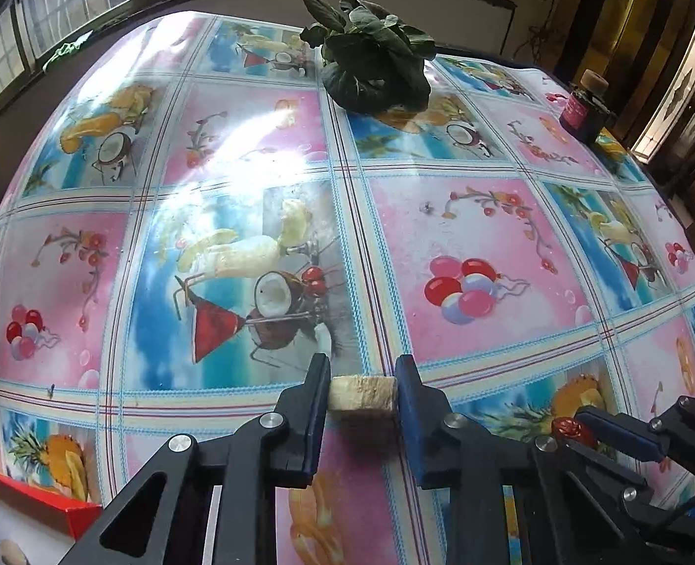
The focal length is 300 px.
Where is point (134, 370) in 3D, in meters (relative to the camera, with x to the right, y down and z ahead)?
(-0.114, 0.045, 0.128)

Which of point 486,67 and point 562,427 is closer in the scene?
point 562,427

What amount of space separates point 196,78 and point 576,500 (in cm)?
37.2

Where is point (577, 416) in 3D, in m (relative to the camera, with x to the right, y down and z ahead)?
(0.118, 0.068, 0.112)

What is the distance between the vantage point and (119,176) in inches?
6.91

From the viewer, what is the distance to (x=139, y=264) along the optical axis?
0.159 metres

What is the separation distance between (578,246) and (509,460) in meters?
0.189

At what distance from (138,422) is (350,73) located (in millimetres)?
303

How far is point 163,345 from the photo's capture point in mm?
136

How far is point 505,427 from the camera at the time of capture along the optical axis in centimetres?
12.0

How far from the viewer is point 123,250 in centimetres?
16.4

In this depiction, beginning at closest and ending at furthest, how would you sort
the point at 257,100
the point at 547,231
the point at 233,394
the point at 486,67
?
1. the point at 233,394
2. the point at 547,231
3. the point at 257,100
4. the point at 486,67

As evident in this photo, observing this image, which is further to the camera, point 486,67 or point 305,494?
point 486,67

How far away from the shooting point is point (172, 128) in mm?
203

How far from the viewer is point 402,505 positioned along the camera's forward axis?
0.340ft

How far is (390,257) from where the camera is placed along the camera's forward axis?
0.164m

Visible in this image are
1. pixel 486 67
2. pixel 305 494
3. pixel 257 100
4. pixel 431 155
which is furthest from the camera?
pixel 486 67

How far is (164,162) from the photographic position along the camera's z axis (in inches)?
7.64

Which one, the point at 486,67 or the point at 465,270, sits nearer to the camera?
the point at 465,270

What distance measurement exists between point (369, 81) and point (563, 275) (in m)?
0.229

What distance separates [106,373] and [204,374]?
0.223 feet

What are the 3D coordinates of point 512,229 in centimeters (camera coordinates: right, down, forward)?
(10.9, -3.6, 18.0)

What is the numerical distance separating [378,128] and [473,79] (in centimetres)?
21.8
